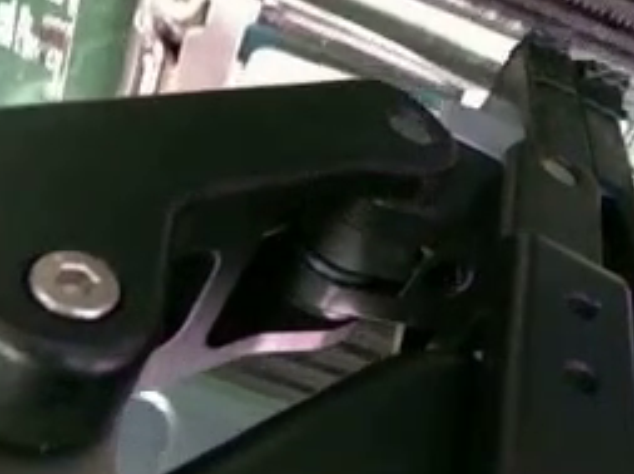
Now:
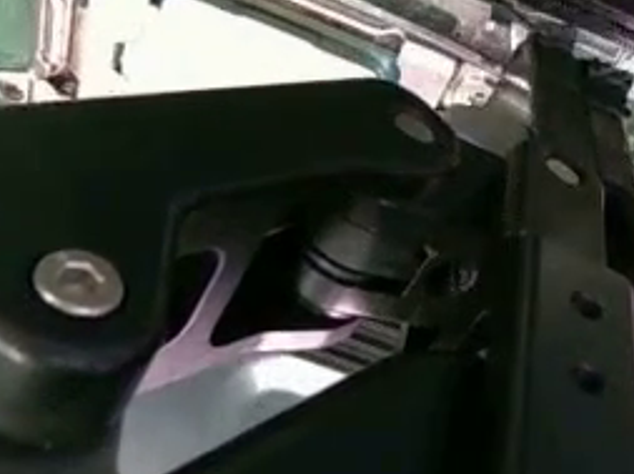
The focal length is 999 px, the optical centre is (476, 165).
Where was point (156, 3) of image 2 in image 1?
[243, 59]
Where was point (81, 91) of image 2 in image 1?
hidden
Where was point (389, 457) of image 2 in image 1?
on the gripper
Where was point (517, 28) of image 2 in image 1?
hidden
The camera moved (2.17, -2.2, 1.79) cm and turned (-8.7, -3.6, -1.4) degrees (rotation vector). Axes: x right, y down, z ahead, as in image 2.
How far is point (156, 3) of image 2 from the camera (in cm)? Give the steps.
In image 1: (243, 59)
Lens distortion: small
With the camera's turn undone = (243, 59) rotated by (8.7, 3.6, 1.4) degrees = (307, -101)
Parallax in x = 307 - 156 = 151 px
Pixels from centre = 307 - 476 = -169 px
Depth = (focal length × move right - pixels from centre × move ahead) / parallax = (999 × 2.17 - (-169) × 1.79) / 151 = (2167.83 - (-302.51)) / 151 = 2470.34 / 151 = 16.4 cm
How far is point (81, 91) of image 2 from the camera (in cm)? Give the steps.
In image 1: hidden, so can't triangulate
Estimated depth ≈ 18.4 cm
